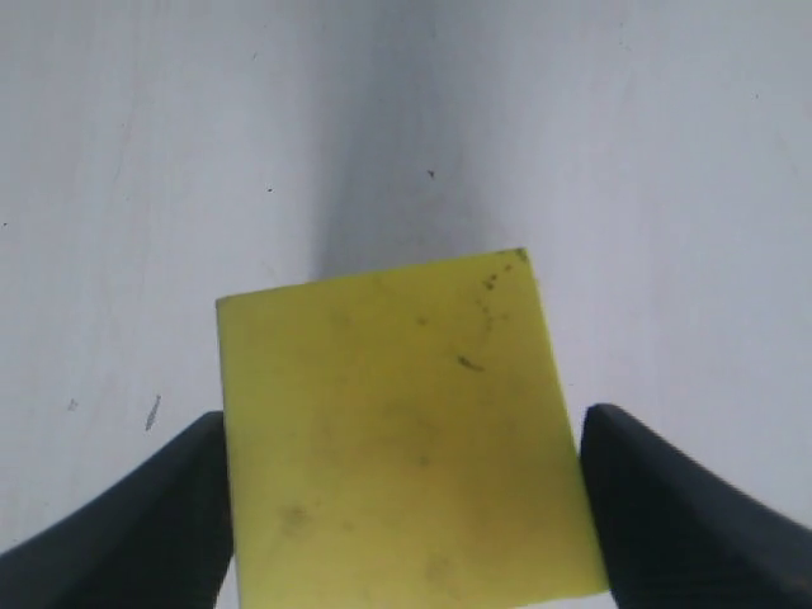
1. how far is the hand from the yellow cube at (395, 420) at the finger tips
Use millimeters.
Approximately 13 millimeters.
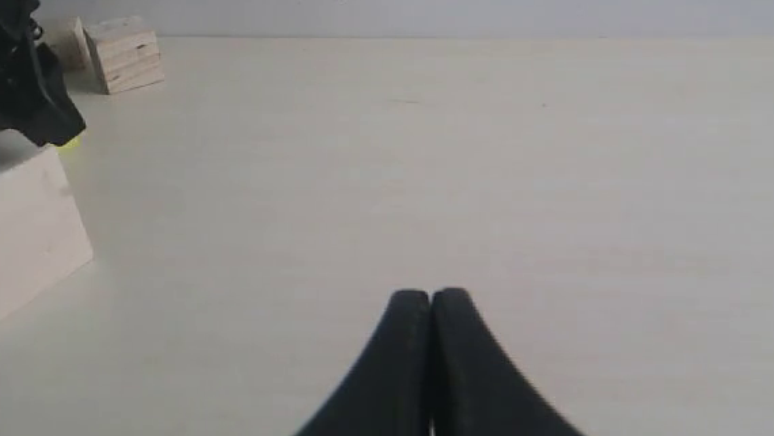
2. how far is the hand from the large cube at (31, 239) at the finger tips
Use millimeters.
Approximately 330 millimeters.
